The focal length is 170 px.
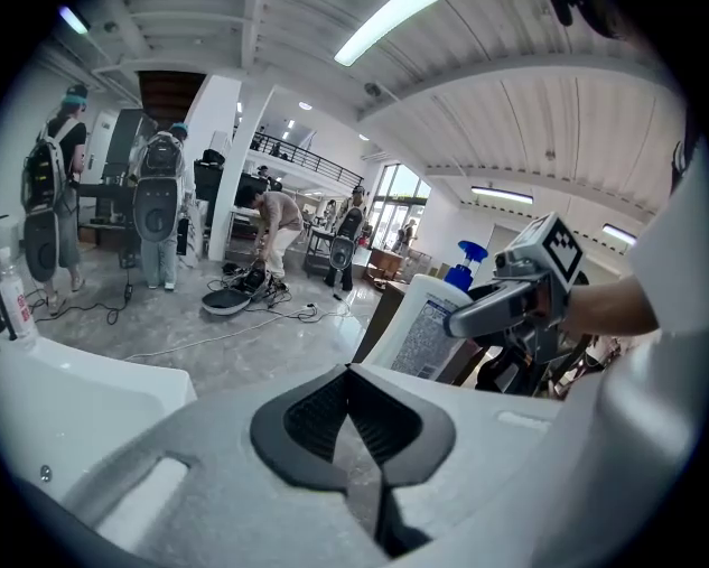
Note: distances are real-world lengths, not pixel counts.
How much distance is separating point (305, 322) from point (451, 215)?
526.3 cm

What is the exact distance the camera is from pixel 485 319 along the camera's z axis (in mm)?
126

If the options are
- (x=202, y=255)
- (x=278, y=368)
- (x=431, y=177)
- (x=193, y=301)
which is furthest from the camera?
(x=431, y=177)

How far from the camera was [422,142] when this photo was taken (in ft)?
7.941

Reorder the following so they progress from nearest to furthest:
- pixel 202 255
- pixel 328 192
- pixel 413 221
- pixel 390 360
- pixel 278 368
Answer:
pixel 390 360 < pixel 278 368 < pixel 202 255 < pixel 413 221 < pixel 328 192

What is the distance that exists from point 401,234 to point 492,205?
263.4 cm

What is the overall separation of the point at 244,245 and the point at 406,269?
4416 millimetres

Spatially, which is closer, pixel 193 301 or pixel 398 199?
pixel 193 301

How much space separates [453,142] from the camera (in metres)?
2.065

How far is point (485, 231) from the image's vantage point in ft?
12.651

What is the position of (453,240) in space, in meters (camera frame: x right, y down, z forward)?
(2.957, -1.304, 4.591)

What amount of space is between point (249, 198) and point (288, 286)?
62.56 inches

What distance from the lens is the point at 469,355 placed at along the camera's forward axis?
47.7 cm

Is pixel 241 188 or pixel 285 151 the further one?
pixel 285 151

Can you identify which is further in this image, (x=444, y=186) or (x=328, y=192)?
(x=328, y=192)

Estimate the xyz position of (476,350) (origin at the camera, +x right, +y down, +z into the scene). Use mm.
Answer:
(399, 217, 467)

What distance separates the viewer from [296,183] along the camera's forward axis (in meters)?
7.948

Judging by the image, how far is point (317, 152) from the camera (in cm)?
682.2

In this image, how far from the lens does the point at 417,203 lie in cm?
589.6

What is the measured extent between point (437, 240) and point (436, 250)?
13.02 inches

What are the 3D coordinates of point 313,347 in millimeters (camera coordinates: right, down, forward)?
(-336, 522, 1308)

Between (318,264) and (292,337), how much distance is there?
1.731 meters

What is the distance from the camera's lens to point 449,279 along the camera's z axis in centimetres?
17.1
